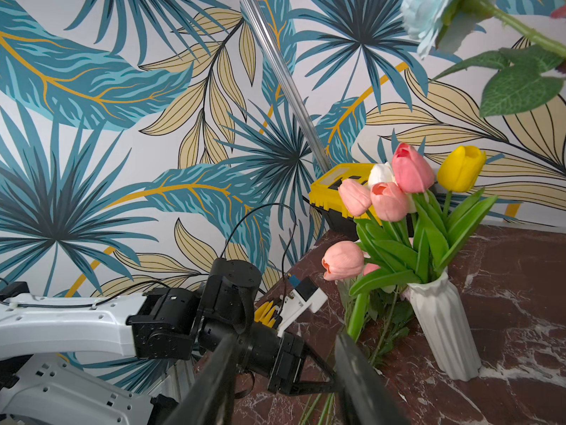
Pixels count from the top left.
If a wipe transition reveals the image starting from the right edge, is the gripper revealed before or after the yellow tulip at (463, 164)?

after

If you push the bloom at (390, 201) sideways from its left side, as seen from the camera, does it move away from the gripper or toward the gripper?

away from the gripper

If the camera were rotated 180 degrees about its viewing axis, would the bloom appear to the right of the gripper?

no

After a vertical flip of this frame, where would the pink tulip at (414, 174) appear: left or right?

right

